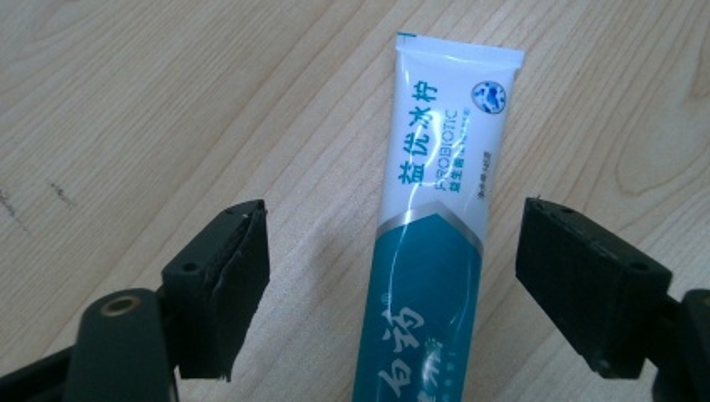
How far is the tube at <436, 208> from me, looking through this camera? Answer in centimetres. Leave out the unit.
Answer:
11.6
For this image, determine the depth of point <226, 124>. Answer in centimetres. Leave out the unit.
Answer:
14.9
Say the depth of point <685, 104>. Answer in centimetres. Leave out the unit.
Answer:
12.8
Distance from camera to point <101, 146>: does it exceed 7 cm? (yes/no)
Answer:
Yes
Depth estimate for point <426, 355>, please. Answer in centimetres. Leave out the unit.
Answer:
10.7
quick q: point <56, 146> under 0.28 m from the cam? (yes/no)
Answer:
Yes
